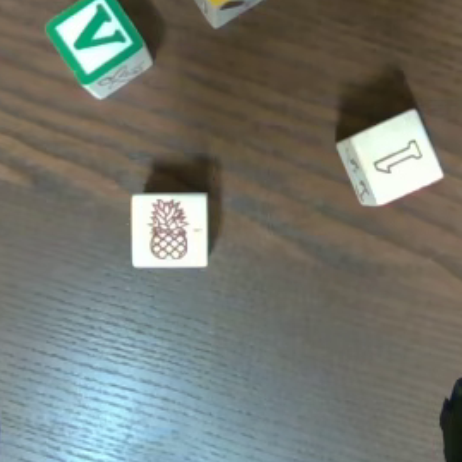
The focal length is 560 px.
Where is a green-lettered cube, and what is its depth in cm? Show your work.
Location: (95, 36)
Edges: (69, 64), (130, 23)
Size in the image = √((130 - 69)² + (64 - 23)²) = 73 px
Real size ≈ 2.9 cm
Depth = focal length · real size / size in the image = 560 · 2.9 / 73 = 22.2 cm
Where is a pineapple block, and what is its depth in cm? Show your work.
Location: (167, 213)
Edges: (133, 232), (207, 229)
Size in the image = √((207 - 133)² + (232 - 229)²) = 74 px
Real size ≈ 2.9 cm
Depth = focal length · real size / size in the image = 560 · 2.9 / 74 = 21.9 cm
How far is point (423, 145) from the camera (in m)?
0.22
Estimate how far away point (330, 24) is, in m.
0.25
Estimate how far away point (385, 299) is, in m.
0.25
